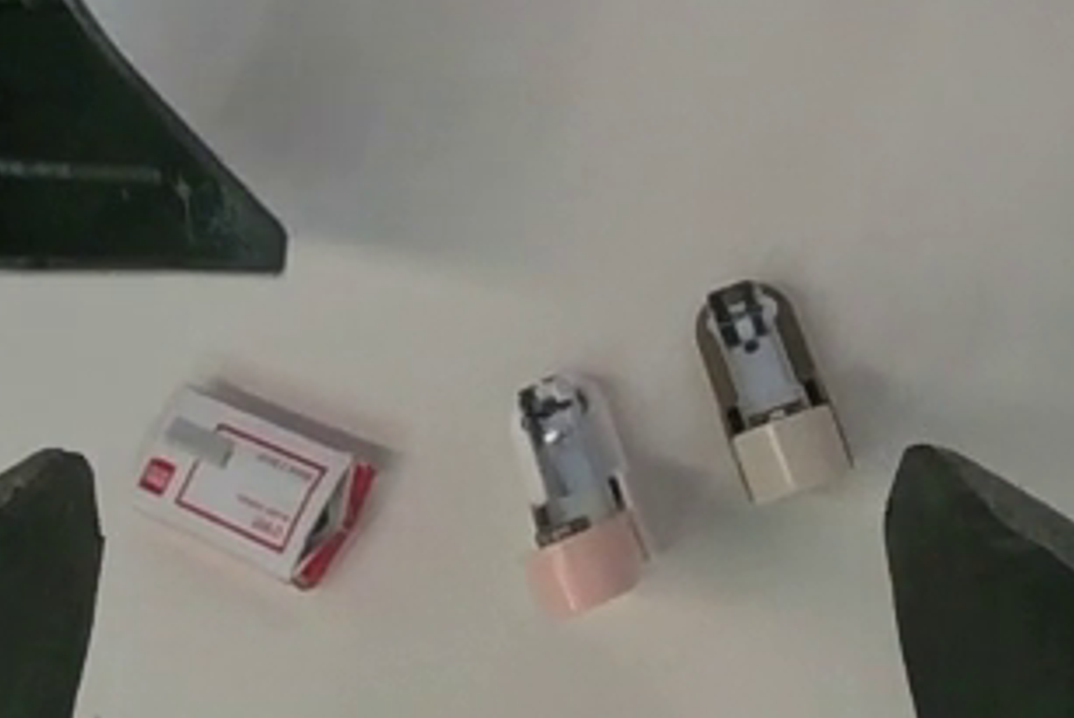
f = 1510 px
the box z distance from camera: 42.1 cm
width of the box in scene: 4.2 cm
